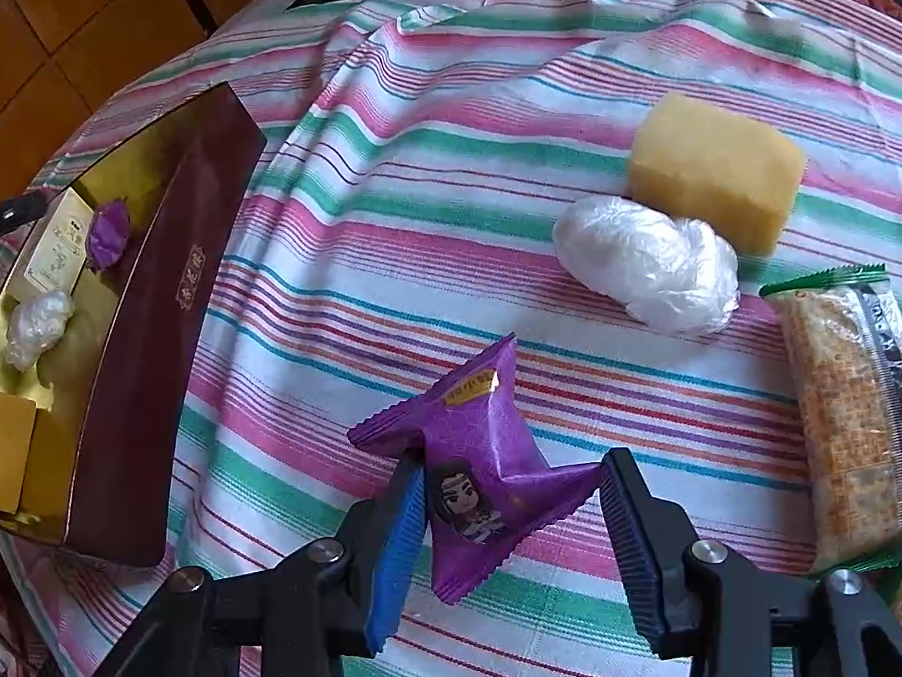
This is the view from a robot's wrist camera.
the white plastic wad span across:
3.3cm
deeper of the white plastic wad and the box:
the box
farthest of the cracker pack and the striped tablecloth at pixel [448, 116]:
the striped tablecloth
the yellow block at pixel [717, 181] / the box at pixel [161, 334] distance:
23.9cm
